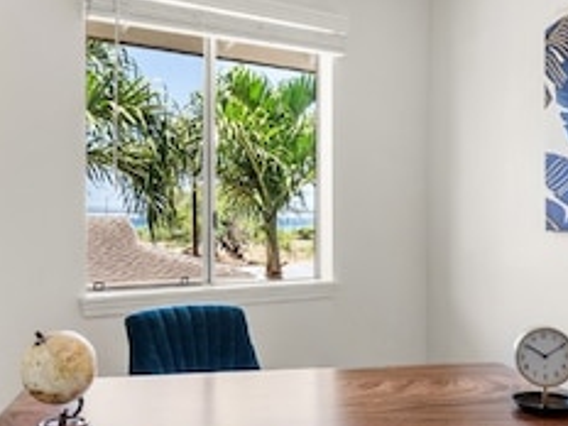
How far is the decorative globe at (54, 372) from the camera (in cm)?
142.6
